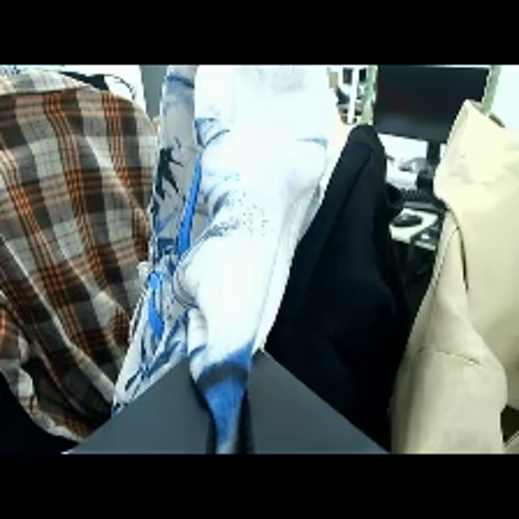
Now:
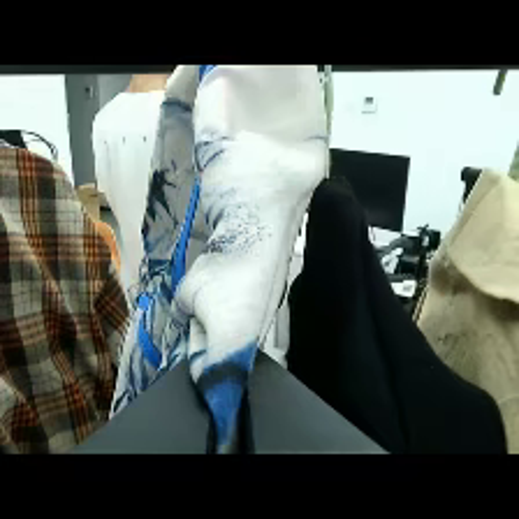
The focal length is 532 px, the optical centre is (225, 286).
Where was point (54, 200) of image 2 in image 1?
[136, 136]
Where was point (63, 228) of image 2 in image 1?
[145, 161]
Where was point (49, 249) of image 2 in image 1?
[134, 180]
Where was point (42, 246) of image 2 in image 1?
[128, 178]
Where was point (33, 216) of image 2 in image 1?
[119, 152]
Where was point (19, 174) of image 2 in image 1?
[105, 115]
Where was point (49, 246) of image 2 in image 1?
[134, 178]
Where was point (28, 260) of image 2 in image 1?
[118, 191]
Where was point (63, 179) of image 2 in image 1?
[143, 117]
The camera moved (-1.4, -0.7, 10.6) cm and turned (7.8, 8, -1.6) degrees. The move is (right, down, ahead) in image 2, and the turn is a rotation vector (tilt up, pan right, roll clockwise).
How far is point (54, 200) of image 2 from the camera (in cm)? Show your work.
Same point in image 1: (136, 136)
Lens distortion: small
With the camera's turn undone = (136, 136) rotated by (-7.8, -8, 1.6) degrees = (64, 205)
Disparity in x = 64 - 54 = 10 px
Pixels from centre = 64 - 225 = -161 px
Depth = (focal length * move right - pixels from centre * move ahead) / disparity = (532 * (-1.4) - (-161) * 10.6) / 10 = (-744.8 - (-1706.6)) / 10 = 961.8 / 10 = 96.2 cm
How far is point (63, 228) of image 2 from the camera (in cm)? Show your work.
Same point in image 1: (145, 161)
Lens distortion: small
With the camera's turn undone = (145, 161) rotated by (-7.8, -8, 1.6) degrees = (72, 230)
Disparity in x = 72 - 63 = 9 px, too small to triangulate
Depth by eye ≈ 98.0 cm
